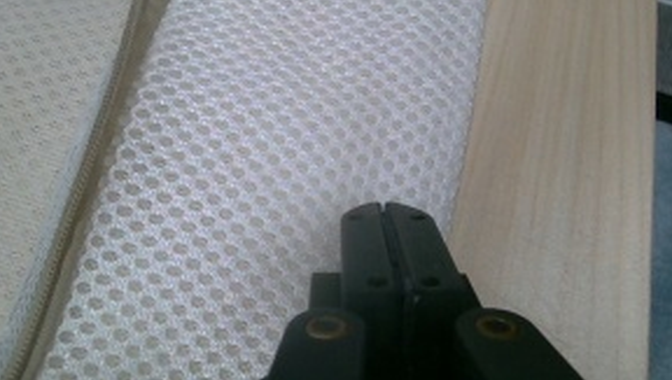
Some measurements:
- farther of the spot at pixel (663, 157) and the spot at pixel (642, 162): The spot at pixel (663, 157)
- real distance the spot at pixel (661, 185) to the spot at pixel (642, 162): 10.1 centimeters
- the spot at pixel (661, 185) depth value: 23.0 centimeters
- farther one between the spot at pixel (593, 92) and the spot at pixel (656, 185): The spot at pixel (656, 185)
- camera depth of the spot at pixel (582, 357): 12.3 centimeters
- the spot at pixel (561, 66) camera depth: 15.6 centimeters
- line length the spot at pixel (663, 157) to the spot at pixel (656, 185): 2.4 centimeters
